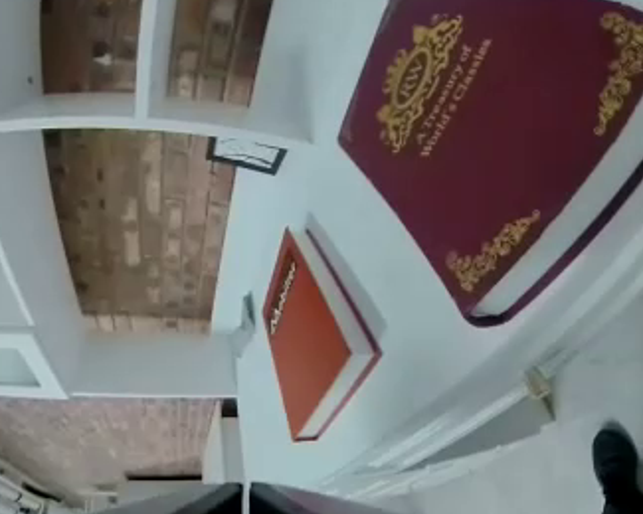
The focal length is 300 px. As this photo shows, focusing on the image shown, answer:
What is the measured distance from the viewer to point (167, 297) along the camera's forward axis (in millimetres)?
902

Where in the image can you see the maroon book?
(515,133)

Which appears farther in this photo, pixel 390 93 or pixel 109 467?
pixel 109 467

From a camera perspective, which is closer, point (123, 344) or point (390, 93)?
point (390, 93)

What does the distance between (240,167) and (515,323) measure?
63.0cm

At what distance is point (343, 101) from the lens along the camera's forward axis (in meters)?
0.40

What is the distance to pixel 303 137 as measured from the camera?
462 millimetres

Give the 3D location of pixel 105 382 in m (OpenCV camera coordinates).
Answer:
(-0.617, 0.337, 0.665)

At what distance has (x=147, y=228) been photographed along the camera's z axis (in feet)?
2.46

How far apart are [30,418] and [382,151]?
208.3 cm

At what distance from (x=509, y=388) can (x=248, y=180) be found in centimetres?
62.9

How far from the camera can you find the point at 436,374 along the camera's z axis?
0.21m

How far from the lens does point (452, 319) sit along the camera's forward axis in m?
0.21

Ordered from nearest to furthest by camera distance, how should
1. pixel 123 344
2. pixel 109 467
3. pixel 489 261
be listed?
pixel 489 261 → pixel 123 344 → pixel 109 467

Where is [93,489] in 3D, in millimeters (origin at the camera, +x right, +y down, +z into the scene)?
(-2357, 2364, 1925)

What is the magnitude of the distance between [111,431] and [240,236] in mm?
1615

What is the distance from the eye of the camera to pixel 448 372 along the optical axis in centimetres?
20.5

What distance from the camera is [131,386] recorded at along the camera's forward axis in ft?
2.26
